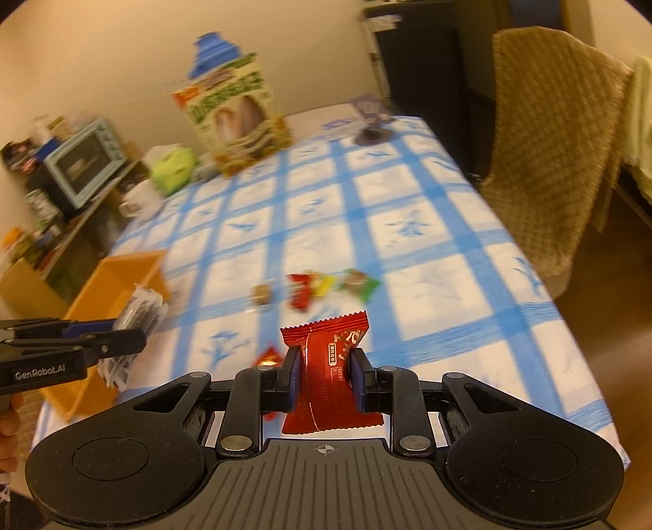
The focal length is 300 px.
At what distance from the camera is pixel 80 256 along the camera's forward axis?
46.45 inches

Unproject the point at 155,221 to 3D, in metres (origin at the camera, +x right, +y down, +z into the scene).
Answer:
(-0.416, -0.148, 0.651)

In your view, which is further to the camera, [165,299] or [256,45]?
[256,45]

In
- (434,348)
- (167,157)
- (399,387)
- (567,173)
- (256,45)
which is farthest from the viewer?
(256,45)

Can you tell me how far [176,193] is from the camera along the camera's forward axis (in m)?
0.73

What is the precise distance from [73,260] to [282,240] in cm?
139.4

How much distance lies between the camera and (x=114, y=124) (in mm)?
1110

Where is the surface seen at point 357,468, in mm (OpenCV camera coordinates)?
(6, 36, 50)

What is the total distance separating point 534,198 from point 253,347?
0.82m

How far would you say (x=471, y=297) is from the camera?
271 millimetres

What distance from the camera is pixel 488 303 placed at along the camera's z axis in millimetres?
260

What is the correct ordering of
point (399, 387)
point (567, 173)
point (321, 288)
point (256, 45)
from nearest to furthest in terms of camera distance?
point (399, 387), point (321, 288), point (567, 173), point (256, 45)

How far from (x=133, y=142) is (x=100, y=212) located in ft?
1.32

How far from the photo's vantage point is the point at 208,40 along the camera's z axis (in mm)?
526

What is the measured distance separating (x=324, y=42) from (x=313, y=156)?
0.81 metres

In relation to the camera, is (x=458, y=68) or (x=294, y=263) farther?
(x=458, y=68)

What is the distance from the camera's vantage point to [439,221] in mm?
352

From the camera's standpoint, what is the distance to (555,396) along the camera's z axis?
182mm

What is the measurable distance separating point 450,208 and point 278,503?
38.4 cm

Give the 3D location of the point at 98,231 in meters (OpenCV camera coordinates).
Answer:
(-1.115, -0.245, 1.173)

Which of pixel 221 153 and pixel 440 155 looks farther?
pixel 221 153

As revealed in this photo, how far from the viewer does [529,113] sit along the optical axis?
1.858 feet

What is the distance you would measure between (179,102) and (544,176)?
88.3cm
